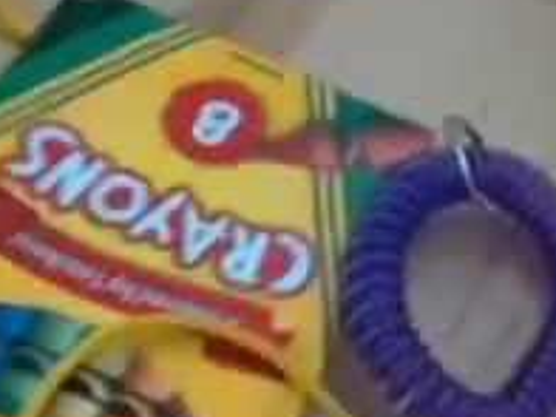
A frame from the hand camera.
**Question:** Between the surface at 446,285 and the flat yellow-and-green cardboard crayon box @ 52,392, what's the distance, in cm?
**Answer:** 6.8 cm or so.

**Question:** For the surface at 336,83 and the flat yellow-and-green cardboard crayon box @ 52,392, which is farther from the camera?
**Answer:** The surface at 336,83, it's more distant.

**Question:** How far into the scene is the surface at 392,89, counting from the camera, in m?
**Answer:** The surface at 392,89 sits about 0.182 m away.

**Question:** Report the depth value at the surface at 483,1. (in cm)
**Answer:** Close to 19.6 cm.

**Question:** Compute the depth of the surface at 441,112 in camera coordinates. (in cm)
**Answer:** I'd say 18.0 cm.

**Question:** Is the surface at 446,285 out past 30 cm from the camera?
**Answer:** Nope

